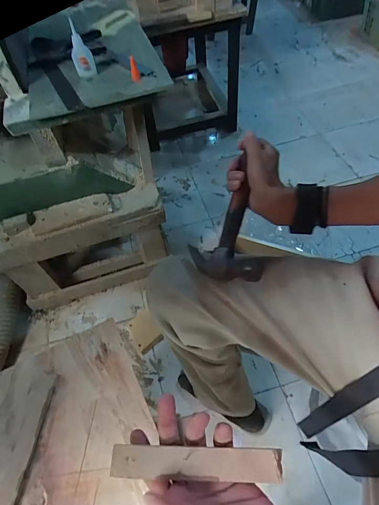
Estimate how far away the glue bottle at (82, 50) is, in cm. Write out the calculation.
Edges: (69, 17), (89, 78)
Physical size ~ 11.0 cm
Apparent size = sqrt((89 - 69)**2 + (78 - 17)**2) = 64 px
Focal length ~ 310 px
Distance from the camera = focal length * physical size / apparent size = 310 * 11.0 / 64 = 53.3 cm
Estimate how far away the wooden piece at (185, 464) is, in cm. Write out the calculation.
Edges: (111, 462), (282, 465)
Physical size ~ 14.4 cm
Apparent size = sqrt((282 - 111)**2 + (465 - 462)**2) = 171 px
Distance from the camera = focal length * physical size / apparent size = 310 * 14.4 / 171 = 26.1 cm
